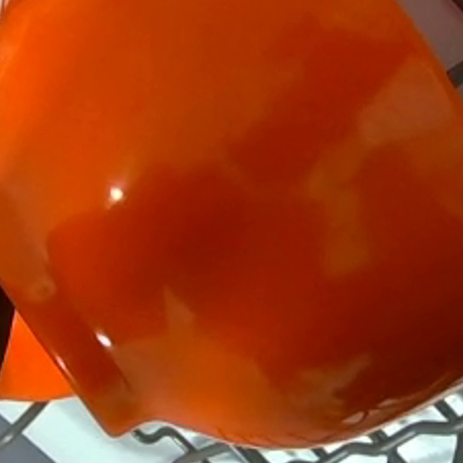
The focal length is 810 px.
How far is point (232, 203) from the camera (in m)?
0.104
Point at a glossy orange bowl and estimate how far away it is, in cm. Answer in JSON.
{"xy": [244, 169], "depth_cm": 10.3}
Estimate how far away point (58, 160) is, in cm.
10.9
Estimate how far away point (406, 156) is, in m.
0.102
